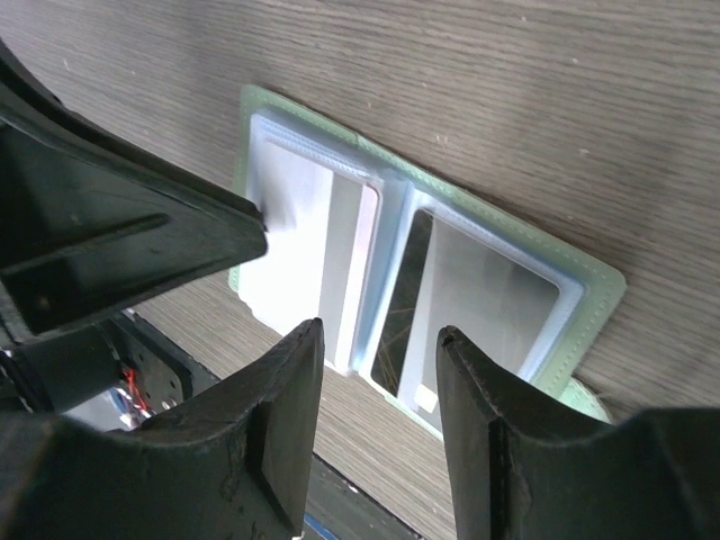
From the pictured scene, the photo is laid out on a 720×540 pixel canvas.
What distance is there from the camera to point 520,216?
0.485 feet

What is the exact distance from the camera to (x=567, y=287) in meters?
0.142

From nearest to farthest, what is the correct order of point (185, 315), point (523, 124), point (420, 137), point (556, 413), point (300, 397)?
1. point (556, 413)
2. point (300, 397)
3. point (523, 124)
4. point (420, 137)
5. point (185, 315)

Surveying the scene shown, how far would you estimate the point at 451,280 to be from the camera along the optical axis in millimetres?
168

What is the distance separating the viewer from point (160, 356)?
1.161ft

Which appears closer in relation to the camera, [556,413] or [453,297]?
[556,413]

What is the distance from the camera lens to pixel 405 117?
0.530 feet

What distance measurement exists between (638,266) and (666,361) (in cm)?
3.0

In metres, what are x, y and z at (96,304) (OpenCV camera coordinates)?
(-0.086, 0.011, 0.163)

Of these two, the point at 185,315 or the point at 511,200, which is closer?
the point at 511,200

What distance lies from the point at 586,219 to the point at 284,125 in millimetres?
116

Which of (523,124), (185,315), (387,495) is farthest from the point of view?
(185,315)

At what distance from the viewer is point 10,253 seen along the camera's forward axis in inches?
5.80

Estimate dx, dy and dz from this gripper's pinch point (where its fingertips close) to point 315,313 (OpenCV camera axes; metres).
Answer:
(-0.024, -0.002, 0.059)

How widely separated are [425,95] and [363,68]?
0.085 ft

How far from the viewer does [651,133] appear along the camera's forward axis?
117mm

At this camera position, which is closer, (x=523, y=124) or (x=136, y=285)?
(x=523, y=124)

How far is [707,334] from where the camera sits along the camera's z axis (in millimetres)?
124

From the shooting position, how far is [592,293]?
0.457ft

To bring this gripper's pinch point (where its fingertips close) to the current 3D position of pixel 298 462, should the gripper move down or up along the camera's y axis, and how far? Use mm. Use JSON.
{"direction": "down", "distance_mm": 22}

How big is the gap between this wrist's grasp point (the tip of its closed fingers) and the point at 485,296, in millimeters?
40

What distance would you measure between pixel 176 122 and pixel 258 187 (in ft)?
0.247

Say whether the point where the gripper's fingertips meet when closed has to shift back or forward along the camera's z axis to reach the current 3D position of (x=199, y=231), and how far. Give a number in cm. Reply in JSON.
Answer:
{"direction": "forward", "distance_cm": 2.4}

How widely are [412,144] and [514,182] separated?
1.50 inches

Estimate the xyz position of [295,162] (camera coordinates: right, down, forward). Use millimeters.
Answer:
(-24, -41, 188)

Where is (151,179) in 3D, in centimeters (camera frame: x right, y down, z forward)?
(-6.7, -2.9, 16.1)

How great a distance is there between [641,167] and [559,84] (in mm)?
31
